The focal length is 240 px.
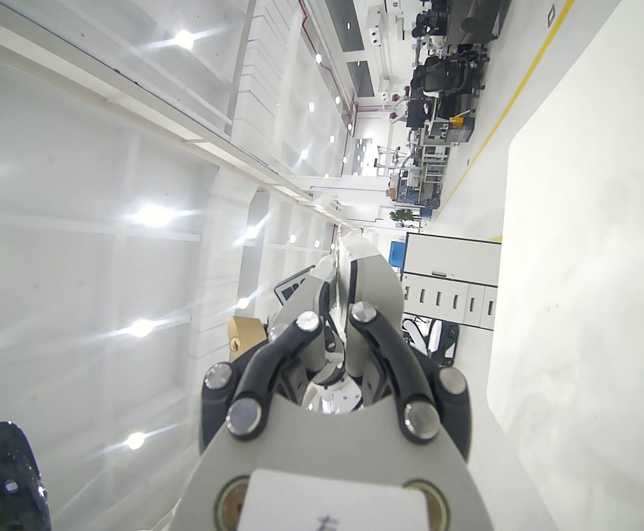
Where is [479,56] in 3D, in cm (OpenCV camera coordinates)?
(211.0, -261.4, 312.9)

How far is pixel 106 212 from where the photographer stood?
101.95 inches

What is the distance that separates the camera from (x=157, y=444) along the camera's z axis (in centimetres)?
312.1

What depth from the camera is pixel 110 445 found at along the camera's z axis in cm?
265.7

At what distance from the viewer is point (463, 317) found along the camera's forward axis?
1.821m

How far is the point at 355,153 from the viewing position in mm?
6427

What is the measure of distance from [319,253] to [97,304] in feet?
15.753

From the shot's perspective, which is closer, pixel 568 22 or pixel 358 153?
pixel 568 22

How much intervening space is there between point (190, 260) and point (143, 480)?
10.632ft

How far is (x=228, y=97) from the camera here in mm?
3675

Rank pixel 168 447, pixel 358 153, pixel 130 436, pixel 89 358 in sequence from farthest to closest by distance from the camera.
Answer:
pixel 358 153 > pixel 168 447 > pixel 130 436 > pixel 89 358

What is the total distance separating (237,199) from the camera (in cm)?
398.2

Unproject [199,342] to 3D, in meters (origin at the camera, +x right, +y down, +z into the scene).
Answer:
(-1.910, 1.448, 3.580)

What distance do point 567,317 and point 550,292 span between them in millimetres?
53

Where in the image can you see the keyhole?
[233, 344]

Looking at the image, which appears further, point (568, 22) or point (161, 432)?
point (161, 432)

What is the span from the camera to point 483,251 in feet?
6.005

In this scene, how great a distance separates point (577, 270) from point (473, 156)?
156.48 inches
